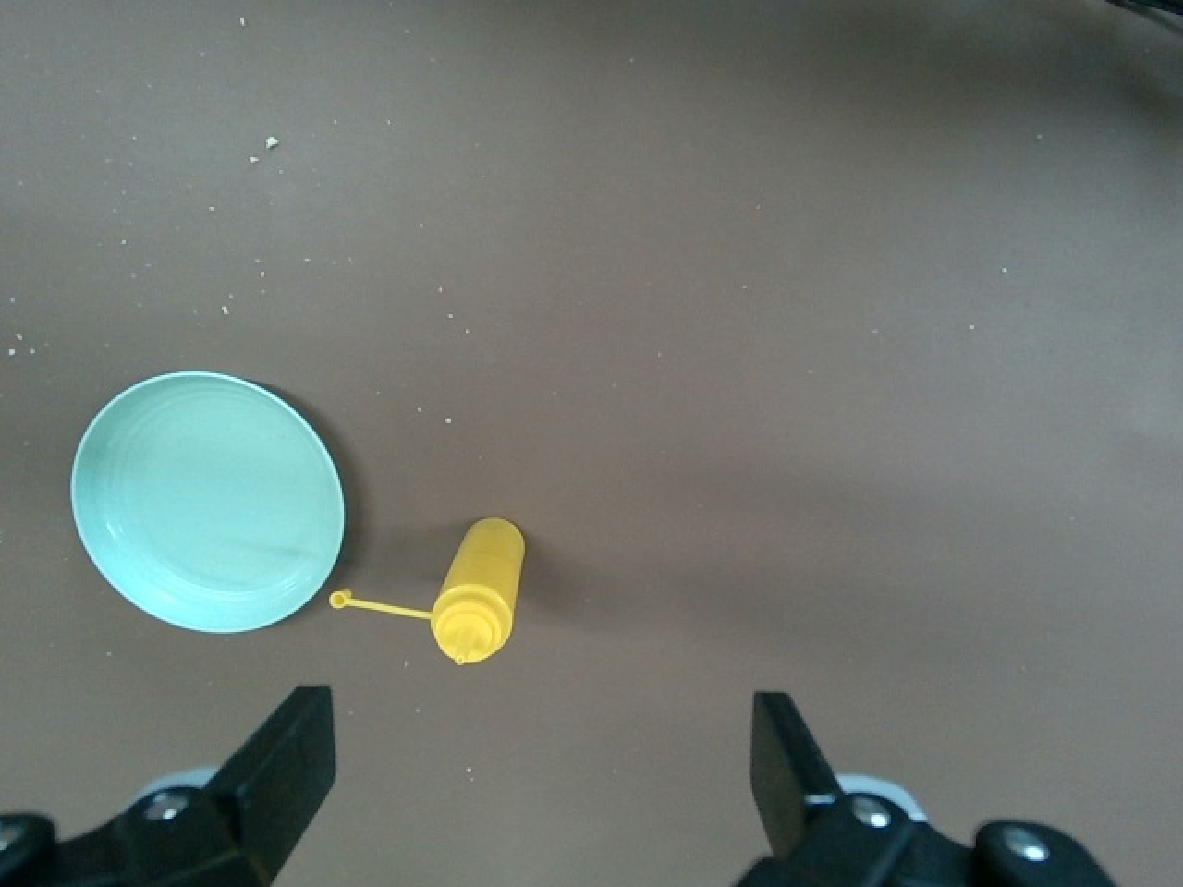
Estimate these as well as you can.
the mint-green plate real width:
19.7 centimeters.
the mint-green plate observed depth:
54.1 centimeters.
